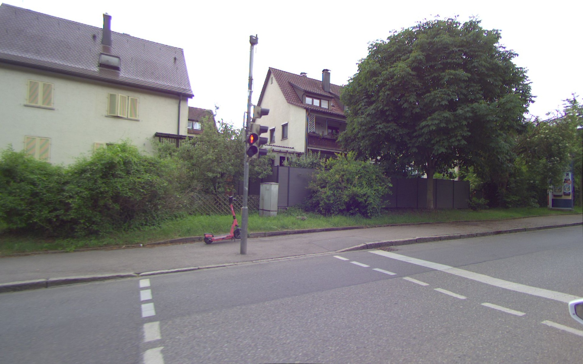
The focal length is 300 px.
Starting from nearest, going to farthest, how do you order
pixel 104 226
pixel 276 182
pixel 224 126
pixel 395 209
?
1. pixel 104 226
2. pixel 276 182
3. pixel 224 126
4. pixel 395 209

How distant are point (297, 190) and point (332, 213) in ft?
8.46

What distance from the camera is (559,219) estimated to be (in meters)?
15.0

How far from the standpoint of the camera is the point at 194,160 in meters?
13.0

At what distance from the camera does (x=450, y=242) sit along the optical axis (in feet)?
29.1

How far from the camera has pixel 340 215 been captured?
11945 millimetres

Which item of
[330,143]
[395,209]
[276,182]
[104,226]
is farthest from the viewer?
[330,143]

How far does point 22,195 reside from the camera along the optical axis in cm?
701

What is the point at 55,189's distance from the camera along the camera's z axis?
766cm

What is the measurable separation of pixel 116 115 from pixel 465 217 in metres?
20.0

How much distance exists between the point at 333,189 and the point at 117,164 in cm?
807

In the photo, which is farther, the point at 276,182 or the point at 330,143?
the point at 330,143

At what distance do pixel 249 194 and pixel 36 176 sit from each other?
7287 millimetres

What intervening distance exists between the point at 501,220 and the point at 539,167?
30.8 ft

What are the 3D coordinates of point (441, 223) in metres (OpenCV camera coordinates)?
(6.06, 1.57, 12.30)

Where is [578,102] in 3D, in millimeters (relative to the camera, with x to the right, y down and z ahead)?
(24702, -6791, 25943)

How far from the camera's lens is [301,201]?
14494 millimetres

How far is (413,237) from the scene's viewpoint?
9.30 m

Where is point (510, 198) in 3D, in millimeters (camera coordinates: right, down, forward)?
(17347, 1090, 23966)

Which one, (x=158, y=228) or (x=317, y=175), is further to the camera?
(x=317, y=175)

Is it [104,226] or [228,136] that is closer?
[104,226]

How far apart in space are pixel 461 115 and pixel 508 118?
2.02 metres

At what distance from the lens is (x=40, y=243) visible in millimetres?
7136
